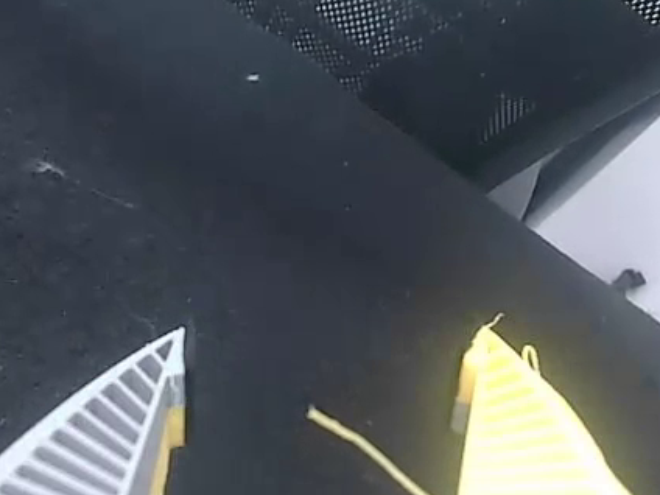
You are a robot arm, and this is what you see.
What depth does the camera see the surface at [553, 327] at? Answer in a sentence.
I'd say 0.374 meters.
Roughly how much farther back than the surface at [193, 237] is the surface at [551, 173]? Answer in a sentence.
It's 1.565 meters deeper.
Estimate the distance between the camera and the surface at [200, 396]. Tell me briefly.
Estimated at 0.231 meters.
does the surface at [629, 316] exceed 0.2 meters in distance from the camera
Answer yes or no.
Yes
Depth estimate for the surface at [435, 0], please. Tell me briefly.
Close to 0.420 meters.
